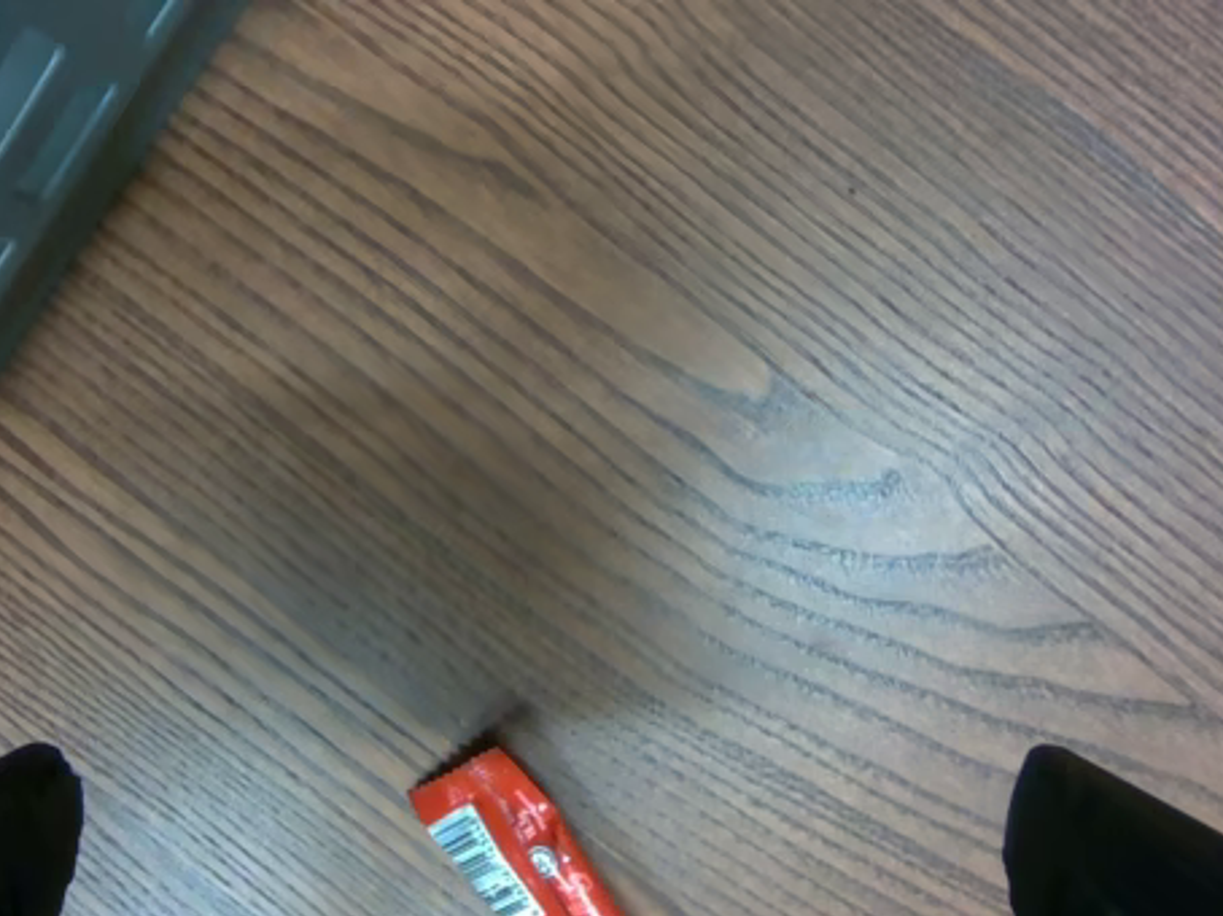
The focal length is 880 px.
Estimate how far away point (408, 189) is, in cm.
21.6
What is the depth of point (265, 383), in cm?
22.1
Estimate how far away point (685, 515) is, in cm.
22.1
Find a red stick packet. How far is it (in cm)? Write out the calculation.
Pixel: (488, 812)
Edges: (494, 909), (576, 843)
Apparent size = sqrt((576 - 494)^2 + (909 - 843)^2) = 105 px
True size ≈ 2.6 cm
Depth = focal length * true size / apparent size = 880 * 2.6 / 105 = 21.8 cm
